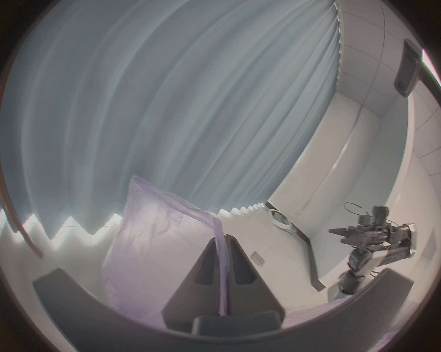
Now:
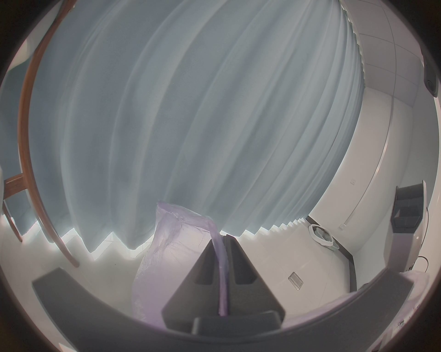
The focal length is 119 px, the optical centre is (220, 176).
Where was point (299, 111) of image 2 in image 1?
[264, 100]
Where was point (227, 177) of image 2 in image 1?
[188, 157]
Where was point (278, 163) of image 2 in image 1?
[239, 147]
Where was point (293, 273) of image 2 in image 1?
[255, 252]
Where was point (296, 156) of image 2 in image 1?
[257, 142]
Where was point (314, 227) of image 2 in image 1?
[273, 212]
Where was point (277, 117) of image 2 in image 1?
[242, 102]
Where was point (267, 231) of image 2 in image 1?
[228, 213]
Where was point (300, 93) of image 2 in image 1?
[268, 83]
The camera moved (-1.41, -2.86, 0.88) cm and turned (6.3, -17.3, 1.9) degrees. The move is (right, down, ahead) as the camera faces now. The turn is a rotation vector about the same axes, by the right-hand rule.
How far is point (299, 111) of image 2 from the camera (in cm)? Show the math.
Match in image 1: (264, 100)
Lens distortion: too large to triangulate
Estimated depth ≈ 42.9 cm
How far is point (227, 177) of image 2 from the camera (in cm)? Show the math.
Match in image 1: (188, 157)
Lens distortion: small
Without the rotation = (188, 157) rotated by (-6.3, 17.3, -1.9) degrees = (224, 171)
Disparity in y = 171 − 177 = -6 px, too small to triangulate
Estimated depth ≈ 50.4 cm
